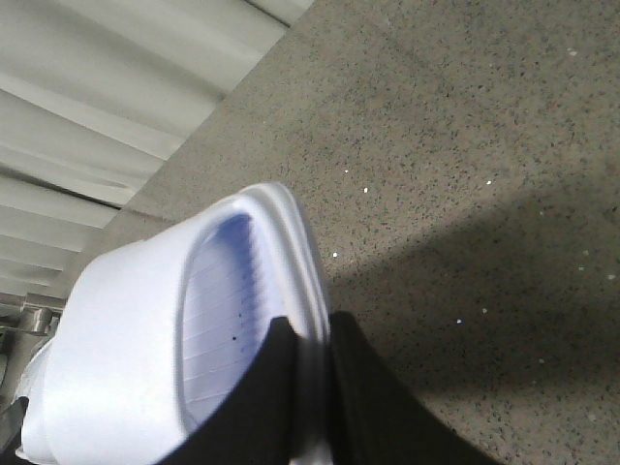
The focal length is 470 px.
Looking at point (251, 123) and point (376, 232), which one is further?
point (251, 123)

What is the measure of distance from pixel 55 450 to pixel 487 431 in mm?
218

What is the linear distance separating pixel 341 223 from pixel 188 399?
27.9cm

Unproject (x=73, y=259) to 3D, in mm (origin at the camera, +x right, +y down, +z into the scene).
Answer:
(-629, 96, 1251)

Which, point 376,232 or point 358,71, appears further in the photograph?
point 358,71

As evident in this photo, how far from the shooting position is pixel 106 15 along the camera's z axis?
2.060 feet

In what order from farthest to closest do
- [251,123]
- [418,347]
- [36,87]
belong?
[36,87] > [251,123] > [418,347]

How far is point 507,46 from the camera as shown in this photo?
1.094ft

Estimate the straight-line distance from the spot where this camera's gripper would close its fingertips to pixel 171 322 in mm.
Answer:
39

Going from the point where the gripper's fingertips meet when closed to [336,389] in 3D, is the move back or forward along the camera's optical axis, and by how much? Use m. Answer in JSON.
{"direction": "back", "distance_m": 0.037}

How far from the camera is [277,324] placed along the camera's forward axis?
0.107 meters

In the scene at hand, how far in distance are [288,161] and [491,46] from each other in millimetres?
247

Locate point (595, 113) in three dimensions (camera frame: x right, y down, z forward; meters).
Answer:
(0.160, -0.062, 0.271)

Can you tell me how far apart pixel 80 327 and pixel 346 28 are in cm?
44.8

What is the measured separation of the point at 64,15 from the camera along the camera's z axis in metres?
0.625

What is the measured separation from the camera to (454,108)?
1.167 feet

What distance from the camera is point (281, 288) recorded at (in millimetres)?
110

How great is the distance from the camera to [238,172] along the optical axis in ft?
2.031

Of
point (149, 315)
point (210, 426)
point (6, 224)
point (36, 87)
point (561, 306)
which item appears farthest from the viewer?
point (6, 224)

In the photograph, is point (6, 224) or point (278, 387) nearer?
point (278, 387)

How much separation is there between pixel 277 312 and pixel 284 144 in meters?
0.410

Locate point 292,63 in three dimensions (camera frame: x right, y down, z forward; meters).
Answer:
(-0.027, -0.197, 0.588)

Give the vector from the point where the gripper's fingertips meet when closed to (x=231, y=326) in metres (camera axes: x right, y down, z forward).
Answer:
(-0.029, 0.004, 0.045)

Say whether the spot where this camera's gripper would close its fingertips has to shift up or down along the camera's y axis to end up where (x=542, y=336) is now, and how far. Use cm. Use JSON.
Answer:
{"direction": "down", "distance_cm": 3.0}

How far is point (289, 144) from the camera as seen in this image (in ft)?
1.762

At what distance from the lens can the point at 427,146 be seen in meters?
0.366

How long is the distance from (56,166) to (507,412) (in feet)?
2.942
